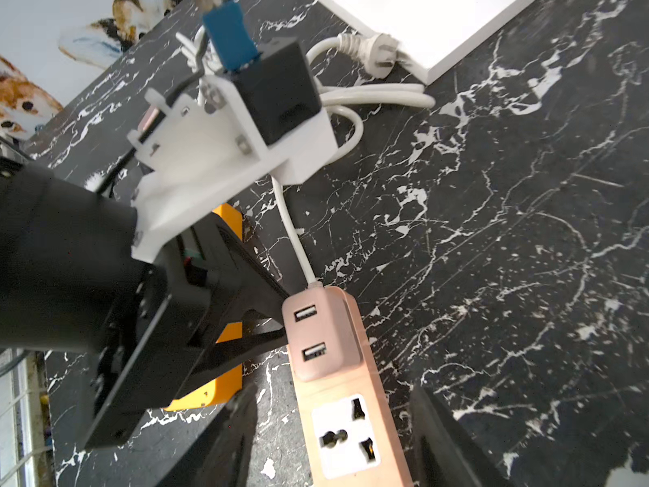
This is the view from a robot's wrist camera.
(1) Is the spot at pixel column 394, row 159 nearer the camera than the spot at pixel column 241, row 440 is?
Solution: Nope
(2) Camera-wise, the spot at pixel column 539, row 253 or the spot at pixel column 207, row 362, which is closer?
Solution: spot at pixel column 207, row 362
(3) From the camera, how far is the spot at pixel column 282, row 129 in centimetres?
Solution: 10.6
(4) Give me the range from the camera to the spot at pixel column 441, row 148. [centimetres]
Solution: 22.7
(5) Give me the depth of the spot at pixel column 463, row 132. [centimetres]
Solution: 22.6
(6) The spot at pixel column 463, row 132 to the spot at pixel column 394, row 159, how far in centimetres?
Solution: 6.0
